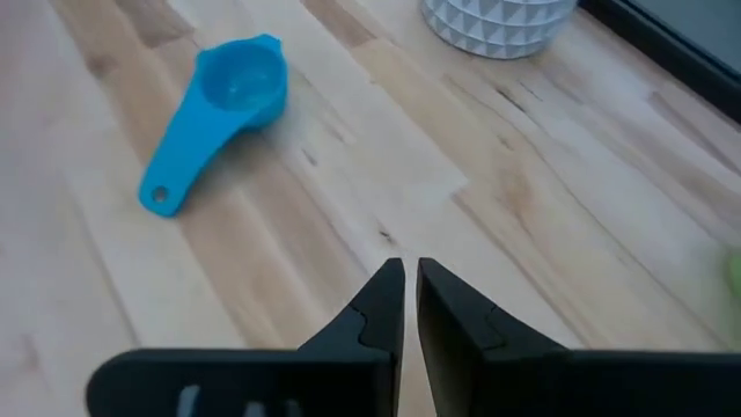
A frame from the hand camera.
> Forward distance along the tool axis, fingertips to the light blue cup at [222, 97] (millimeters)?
The light blue cup at [222, 97] is 171 millimeters ahead.
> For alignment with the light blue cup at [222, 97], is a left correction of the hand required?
Yes
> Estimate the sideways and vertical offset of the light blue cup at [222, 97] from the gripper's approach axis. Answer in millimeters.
To center the light blue cup at [222, 97] on the tool axis, the gripper moves 116 millimeters left and 39 millimeters up.
